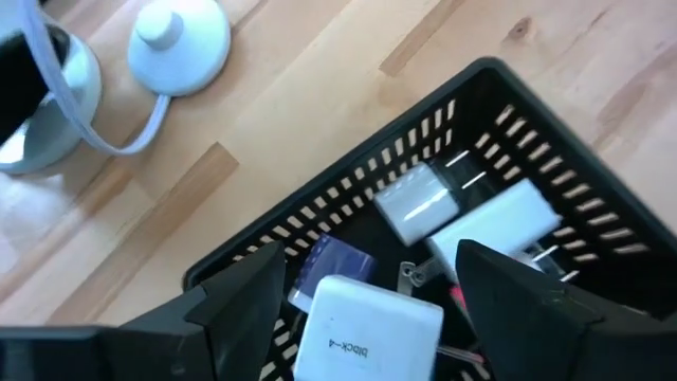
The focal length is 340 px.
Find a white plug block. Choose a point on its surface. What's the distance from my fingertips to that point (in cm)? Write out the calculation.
Where the fingertips would meet: pixel (373, 253), depth ≈ 11.0 cm
White plug block: pixel (372, 331), depth ≈ 11.2 cm
Ahead = object depth - fingertip depth = 11.2 - 11.0 = 0.2 cm
Right of the fingertips ≈ 0.0 cm
Down from the fingertips ≈ 2.6 cm
Distance = sqrt(ahead^2 + right^2 + down^2) = sqrt(0.2^2 + 0.0^2 + 2.6^2) = 2.6 cm
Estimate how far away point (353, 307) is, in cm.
11.6
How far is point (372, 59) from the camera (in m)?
0.197
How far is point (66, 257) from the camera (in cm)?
19.9
